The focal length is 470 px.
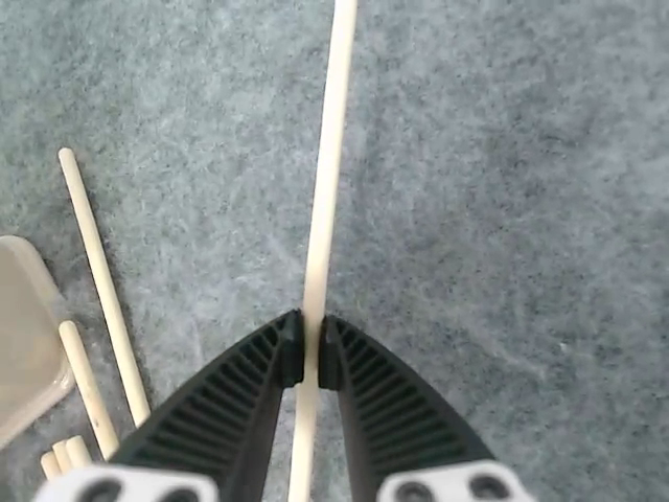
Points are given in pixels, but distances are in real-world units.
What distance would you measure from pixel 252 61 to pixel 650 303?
0.519 ft

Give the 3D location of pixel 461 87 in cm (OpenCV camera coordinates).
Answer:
(3.9, -5.5, 15.7)

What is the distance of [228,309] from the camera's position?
0.550ft

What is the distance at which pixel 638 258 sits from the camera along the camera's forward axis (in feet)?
0.436

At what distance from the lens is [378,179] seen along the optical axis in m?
0.160

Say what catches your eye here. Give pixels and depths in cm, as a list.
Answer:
- chopstick (332, 157): 13.0 cm

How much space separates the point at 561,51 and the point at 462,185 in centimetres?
5.2

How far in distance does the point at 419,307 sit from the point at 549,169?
5.8 centimetres

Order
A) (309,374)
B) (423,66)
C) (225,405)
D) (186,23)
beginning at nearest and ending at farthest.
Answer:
(225,405) → (309,374) → (423,66) → (186,23)

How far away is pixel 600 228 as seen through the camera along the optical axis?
13.7 centimetres

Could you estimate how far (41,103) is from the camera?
8.38 inches

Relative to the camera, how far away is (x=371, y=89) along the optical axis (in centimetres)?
16.7

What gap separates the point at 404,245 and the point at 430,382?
43 millimetres

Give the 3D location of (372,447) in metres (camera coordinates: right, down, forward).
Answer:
(0.005, 0.036, 0.088)

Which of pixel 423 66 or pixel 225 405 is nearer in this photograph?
pixel 225 405

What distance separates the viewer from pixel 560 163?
0.472 feet

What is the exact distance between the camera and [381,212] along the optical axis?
158mm

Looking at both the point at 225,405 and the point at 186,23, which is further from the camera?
the point at 186,23
